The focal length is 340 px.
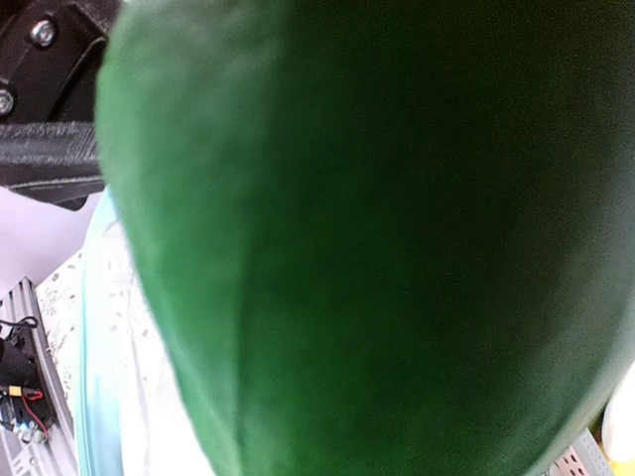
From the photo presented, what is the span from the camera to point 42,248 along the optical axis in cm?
45.8

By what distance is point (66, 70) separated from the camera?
67 millimetres

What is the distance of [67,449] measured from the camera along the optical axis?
257mm

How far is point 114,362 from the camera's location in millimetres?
325

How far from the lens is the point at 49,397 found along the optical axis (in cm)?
29.8

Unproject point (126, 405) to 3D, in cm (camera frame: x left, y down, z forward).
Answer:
(20.5, 18.0, 29.0)

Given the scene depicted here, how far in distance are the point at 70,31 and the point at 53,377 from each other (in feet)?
1.468

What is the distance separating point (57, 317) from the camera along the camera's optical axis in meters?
0.387

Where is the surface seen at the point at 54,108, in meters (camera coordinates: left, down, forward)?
(0.073, -0.035, 0.069)

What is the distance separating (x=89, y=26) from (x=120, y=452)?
36.1cm

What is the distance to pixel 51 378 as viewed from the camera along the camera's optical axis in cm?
31.7

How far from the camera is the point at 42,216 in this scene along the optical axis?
1.432ft

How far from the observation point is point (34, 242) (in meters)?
0.442

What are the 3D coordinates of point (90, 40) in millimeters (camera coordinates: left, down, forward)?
(64, -55, 69)

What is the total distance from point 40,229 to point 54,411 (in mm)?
314

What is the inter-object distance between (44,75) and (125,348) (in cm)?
36.5
